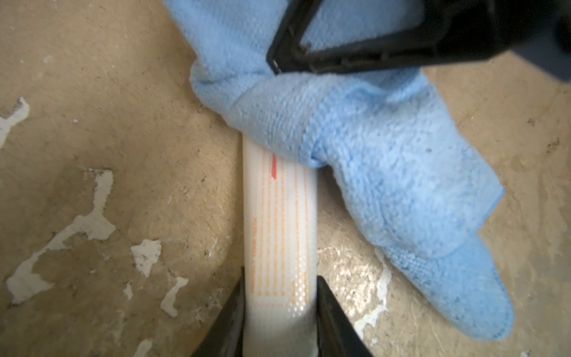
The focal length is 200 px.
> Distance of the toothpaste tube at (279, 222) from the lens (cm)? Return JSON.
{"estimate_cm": 8.2}
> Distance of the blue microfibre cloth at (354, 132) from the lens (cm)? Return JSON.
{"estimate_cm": 7.2}
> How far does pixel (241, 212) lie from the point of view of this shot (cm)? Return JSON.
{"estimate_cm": 10.7}
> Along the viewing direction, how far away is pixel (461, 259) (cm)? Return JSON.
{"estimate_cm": 9.1}
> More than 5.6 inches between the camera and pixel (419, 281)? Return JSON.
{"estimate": false}
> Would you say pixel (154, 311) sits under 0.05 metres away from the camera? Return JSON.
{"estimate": false}
